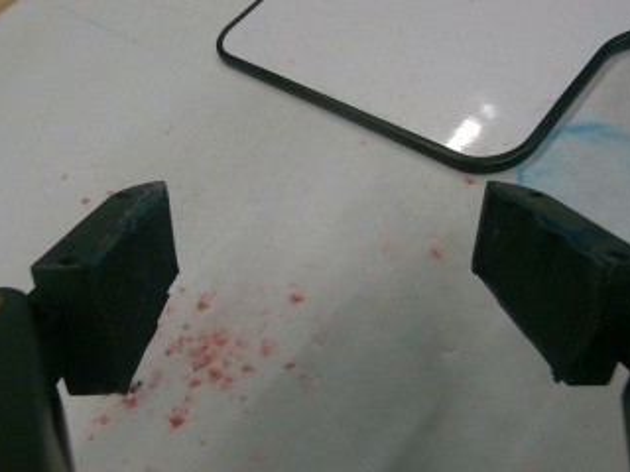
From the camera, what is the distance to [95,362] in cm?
7.8

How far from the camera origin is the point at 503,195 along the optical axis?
0.102 metres

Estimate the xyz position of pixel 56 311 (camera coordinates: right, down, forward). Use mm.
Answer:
(-45, 13, 73)

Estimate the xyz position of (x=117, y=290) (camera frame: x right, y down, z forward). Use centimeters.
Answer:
(-3.8, 1.0, 8.0)

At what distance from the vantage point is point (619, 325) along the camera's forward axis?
0.077 metres

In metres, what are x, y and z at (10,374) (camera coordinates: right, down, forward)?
(-0.040, 0.018, 0.055)

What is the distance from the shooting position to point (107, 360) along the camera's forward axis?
7.8 cm

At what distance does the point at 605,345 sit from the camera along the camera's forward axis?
0.078m

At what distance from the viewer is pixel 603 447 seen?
14.6 cm

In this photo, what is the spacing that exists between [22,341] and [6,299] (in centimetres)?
1.3

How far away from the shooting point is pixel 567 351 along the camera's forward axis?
8.2 centimetres

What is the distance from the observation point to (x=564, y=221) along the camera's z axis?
8.7 centimetres

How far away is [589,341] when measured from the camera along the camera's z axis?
77 millimetres
